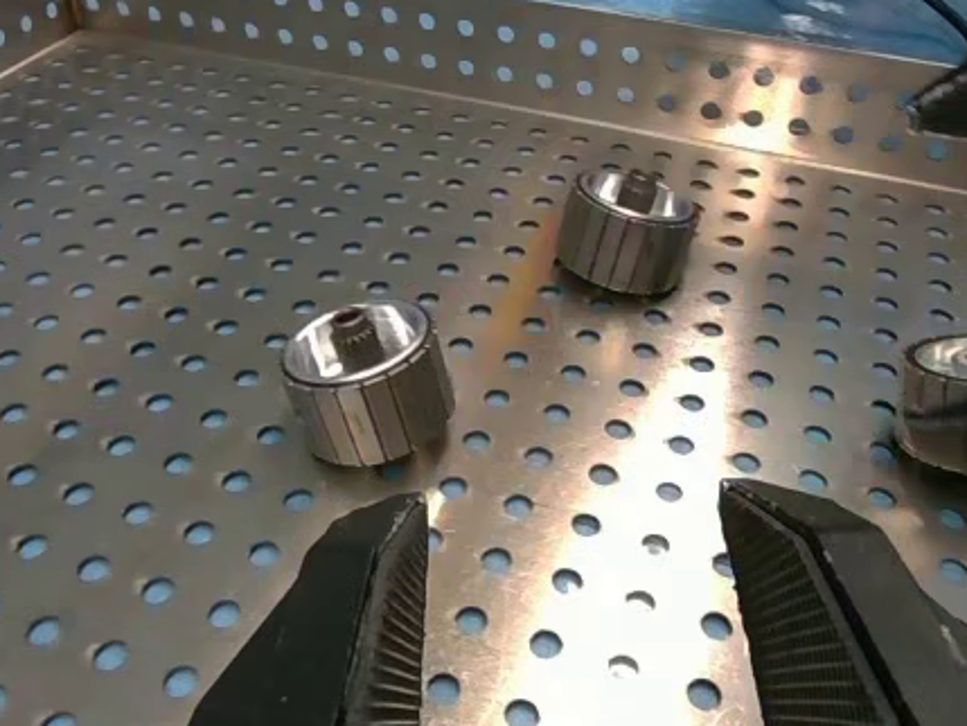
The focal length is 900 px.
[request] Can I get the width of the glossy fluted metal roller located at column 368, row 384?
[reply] Maybe 3.5 cm.
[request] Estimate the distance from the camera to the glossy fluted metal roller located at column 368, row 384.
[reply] It's roughly 19.5 cm from the lens.
